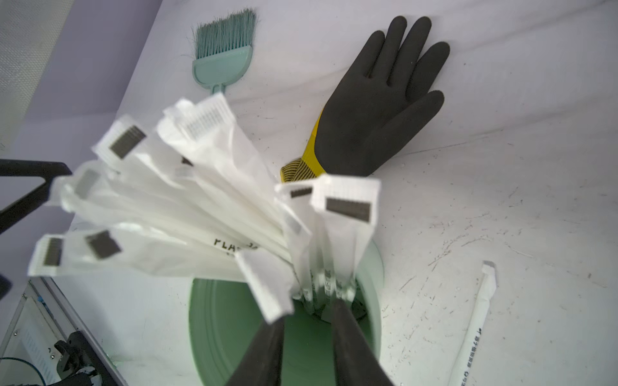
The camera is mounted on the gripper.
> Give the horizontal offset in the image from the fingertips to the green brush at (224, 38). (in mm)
Left 139 millimetres.
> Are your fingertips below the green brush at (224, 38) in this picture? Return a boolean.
True.
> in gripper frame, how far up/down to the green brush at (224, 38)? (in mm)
Up 136 millimetres.
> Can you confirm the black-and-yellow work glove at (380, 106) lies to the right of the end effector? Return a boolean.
True
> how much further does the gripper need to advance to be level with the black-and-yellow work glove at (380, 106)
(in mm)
192 millimetres.
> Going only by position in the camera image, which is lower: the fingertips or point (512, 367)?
Point (512, 367).
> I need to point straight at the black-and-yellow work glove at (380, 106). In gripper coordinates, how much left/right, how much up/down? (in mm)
Right 82 millimetres, then up 56 millimetres.
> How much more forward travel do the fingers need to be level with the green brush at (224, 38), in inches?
14 inches.
